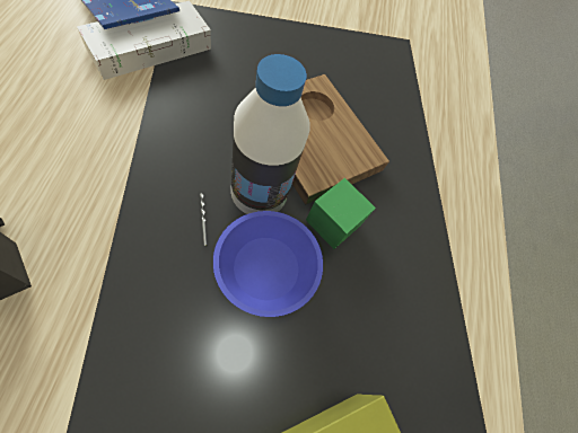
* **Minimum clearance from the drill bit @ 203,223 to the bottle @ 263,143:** 25 mm
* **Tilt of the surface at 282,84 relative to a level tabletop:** 1°
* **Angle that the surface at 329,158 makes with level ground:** 0°
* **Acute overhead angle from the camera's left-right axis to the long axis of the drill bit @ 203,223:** 80°
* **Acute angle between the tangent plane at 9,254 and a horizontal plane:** 90°
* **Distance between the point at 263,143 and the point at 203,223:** 114 mm
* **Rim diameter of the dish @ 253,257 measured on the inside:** 82 mm
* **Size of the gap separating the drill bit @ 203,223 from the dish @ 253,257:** 19 mm
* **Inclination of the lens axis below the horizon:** 63°
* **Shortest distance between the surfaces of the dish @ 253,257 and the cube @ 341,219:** 16 mm
